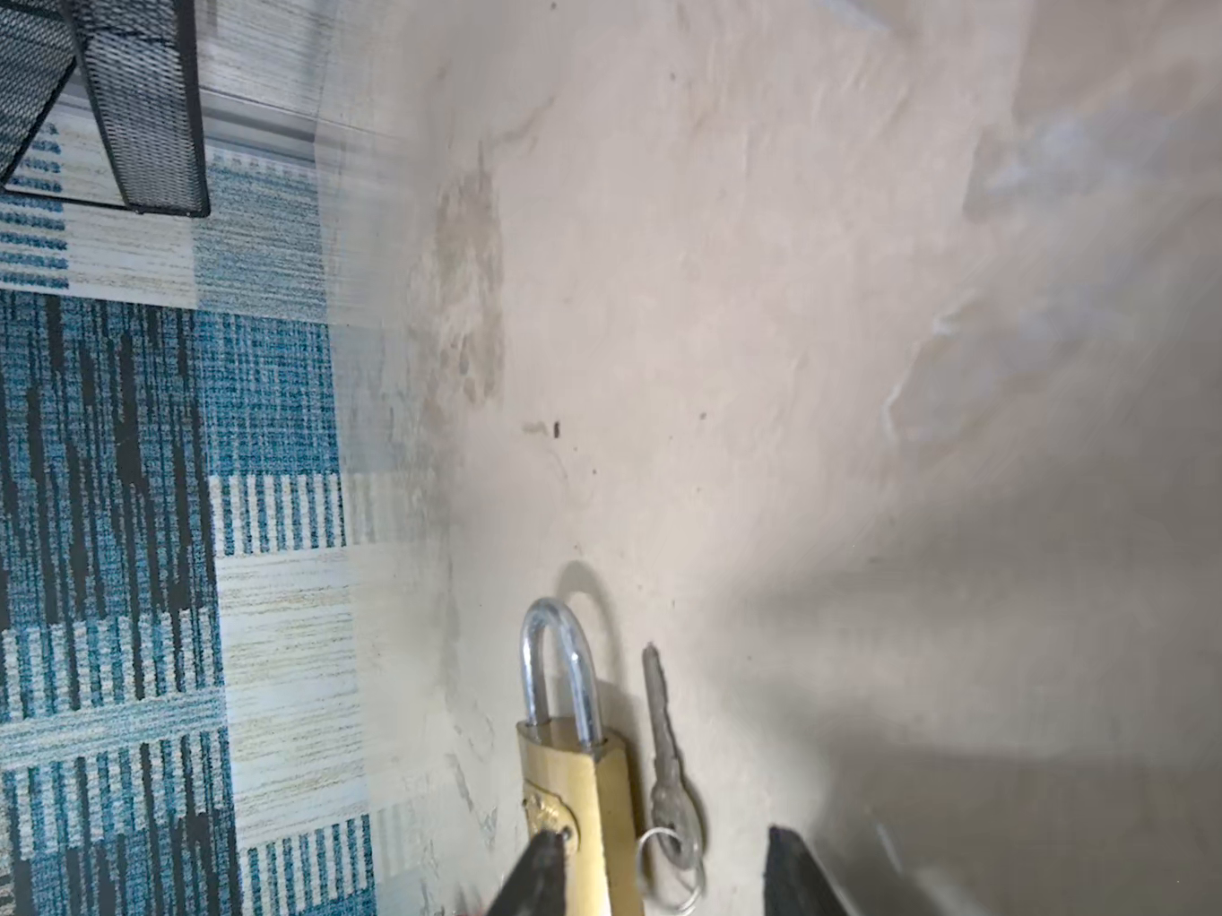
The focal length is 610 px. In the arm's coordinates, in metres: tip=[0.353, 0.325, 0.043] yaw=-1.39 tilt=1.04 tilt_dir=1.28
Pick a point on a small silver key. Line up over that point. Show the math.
Small silver key: pixel (671, 800)
Spot straight below the gripper: (772, 824)
Offset right in the image ~ -0.029 m
Offset up in the image ~ -0.008 m (measured in the arm's xy plane; from this camera angle, the point appears above the landing spot)
Image right, in the arm's axes = (cos(yaw), sin(yaw)) = (cos(-1.39), sin(-1.39)) = (0.180, -0.984)
Image up, in the arm's axes = (-sin(yaw), cos(yaw)) = (0.984, 0.180)
Move = offset right * image right + offset up * image up = -0.029 * (0.180, -0.984) + (-0.008) * (0.984, 0.180) = (-0.013, 0.027) m
New position = tip + move = (0.353, 0.325) + (-0.013, 0.027) = (0.340, 0.352) m
Distance to move = sqrt((-0.013)**2 + 0.027**2) = 0.030 m
Lined up before the move (within 0.02 m)? 0.030 >= 0.02, so no
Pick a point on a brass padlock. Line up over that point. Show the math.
Brass padlock: pixel (569, 756)
Spot straight below the gripper: (772, 824)
Offset right in the image ~ -0.049 m
Offset up in the image ~ -0.002 m
Image right, in the arm's axes = (cos(yaw), sin(yaw)) = (cos(-1.39), sin(-1.39)) = (0.180, -0.984)
Image up, in the arm's axes = (-sin(yaw), cos(yaw)) = (0.984, 0.180)
Move = offset right * image right + offset up * image up = -0.049 * (0.180, -0.984) + (-0.002) * (0.984, 0.180) = (-0.011, 0.048) m
New position = tip + move = (0.353, 0.325) + (-0.011, 0.048) = (0.342, 0.373) m
Distance to move = sqrt((-0.011)**2 + 0.048**2) = 0.049 m
Lined up before the move (within 0.02 m)? 0.049 >= 0.02, so no
